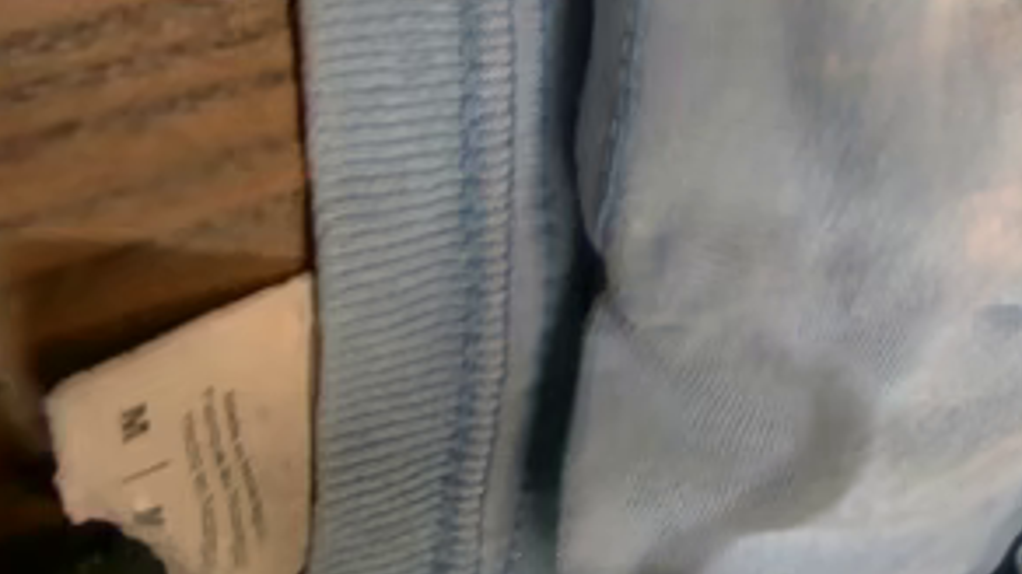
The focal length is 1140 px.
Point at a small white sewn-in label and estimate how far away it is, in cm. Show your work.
Pixel: (180, 425)
Edges: (54, 435), (309, 435)
Size in pixels = 309 − 54 = 255 px
Real size ≈ 2.1 cm
Depth = focal length × real size / size in pixels = 1140 × 2.1 / 255 = 9.4 cm
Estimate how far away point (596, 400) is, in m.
0.108
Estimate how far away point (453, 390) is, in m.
0.111
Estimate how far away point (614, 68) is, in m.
0.098
